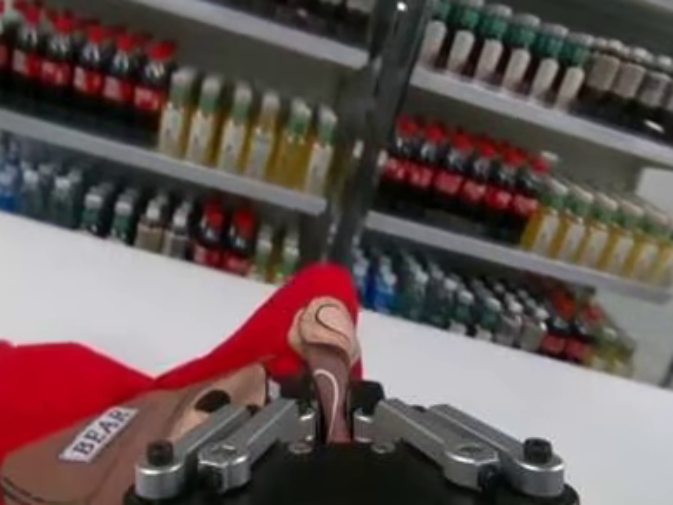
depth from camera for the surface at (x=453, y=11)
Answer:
1.363 m
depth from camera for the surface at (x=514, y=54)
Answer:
1.402 m
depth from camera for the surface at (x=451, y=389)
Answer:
0.522 m
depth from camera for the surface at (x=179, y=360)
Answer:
0.426 m
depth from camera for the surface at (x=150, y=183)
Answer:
1.583 m
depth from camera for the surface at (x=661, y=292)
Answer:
1.592 m
